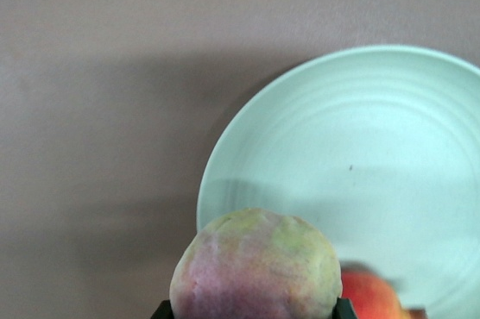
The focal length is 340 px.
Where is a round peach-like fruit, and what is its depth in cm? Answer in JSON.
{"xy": [256, 296], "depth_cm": 12.1}
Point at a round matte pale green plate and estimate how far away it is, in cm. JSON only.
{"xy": [449, 153], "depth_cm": 21.2}
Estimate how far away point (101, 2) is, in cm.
19.7
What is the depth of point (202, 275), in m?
0.127
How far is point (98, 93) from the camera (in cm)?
21.5
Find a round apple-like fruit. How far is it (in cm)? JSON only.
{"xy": [373, 308], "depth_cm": 20.4}
